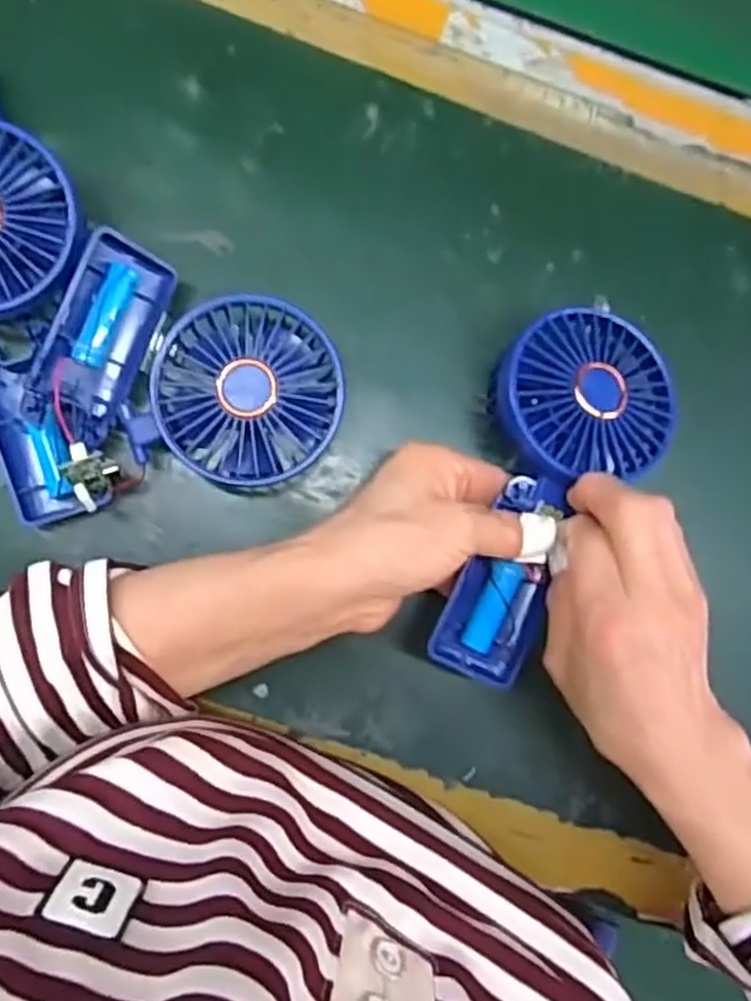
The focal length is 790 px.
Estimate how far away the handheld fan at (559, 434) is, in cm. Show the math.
Edge pixels: (637, 329), (427, 655)
True span ≈ 18.4 cm
Span in pixels = √((637 − 427)² + (655 − 329)²) = 388 px
Depth = focal length × true span ÷ span in pixels = 790 × 18.4 ÷ 388 = 37.5 cm
